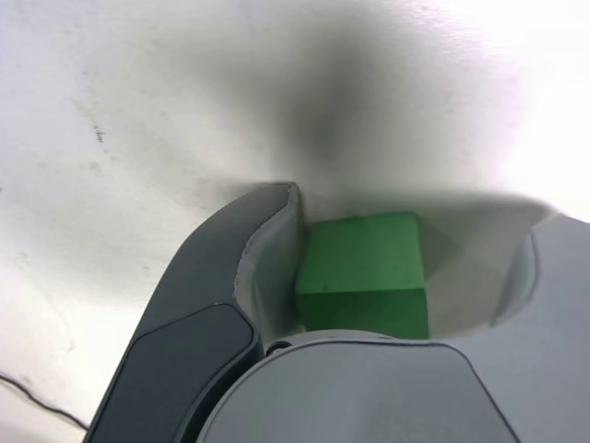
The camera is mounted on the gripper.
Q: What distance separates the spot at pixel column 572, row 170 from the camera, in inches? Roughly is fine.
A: Its depth is about 4 in.
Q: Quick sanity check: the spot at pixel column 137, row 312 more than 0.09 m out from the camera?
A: Yes.
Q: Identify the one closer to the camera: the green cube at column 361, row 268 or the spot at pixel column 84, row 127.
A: The nearer one is the green cube at column 361, row 268.
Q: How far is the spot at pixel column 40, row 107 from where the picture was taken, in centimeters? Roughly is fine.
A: The spot at pixel column 40, row 107 sits about 14 cm away.
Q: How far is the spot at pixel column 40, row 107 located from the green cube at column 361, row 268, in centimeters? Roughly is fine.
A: Estimated: 14 cm.
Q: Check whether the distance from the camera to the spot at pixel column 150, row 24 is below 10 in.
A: Yes.
